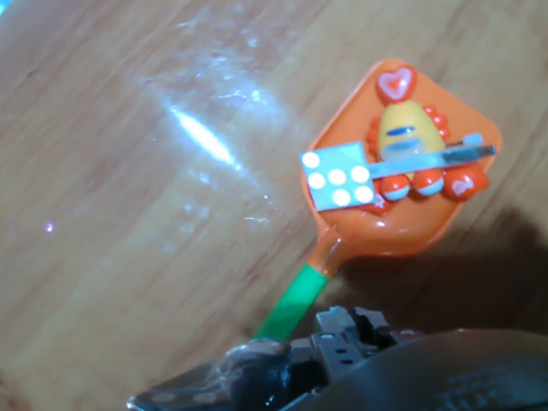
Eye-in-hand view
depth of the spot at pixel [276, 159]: 0.36 meters
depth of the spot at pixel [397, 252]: 0.34 meters
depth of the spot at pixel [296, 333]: 0.36 meters
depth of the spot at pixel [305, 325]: 0.36 meters
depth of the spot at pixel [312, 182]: 0.33 meters
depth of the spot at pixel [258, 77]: 0.36 meters
